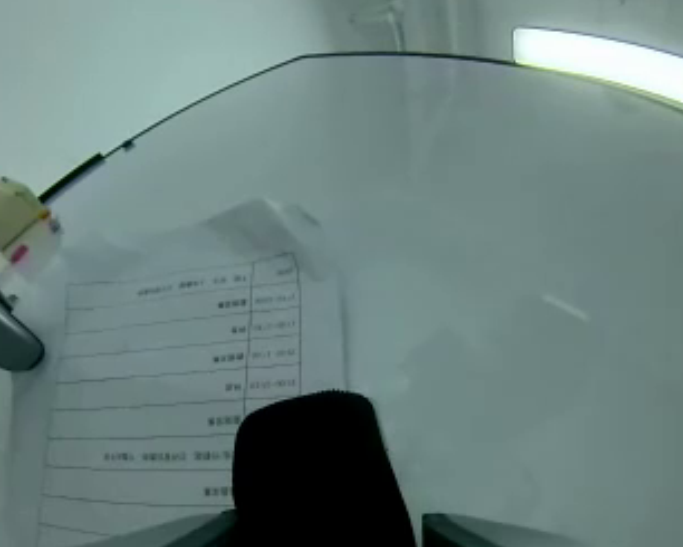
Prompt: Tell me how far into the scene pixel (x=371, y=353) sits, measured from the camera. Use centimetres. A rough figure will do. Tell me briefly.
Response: Maybe 15 cm.

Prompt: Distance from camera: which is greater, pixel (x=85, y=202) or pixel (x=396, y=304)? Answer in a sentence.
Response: That's pixel (x=85, y=202).

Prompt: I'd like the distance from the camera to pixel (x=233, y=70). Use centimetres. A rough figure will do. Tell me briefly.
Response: Close to 82 cm.

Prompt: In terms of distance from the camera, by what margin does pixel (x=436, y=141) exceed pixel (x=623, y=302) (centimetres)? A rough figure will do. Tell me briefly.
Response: Just about 16 cm.

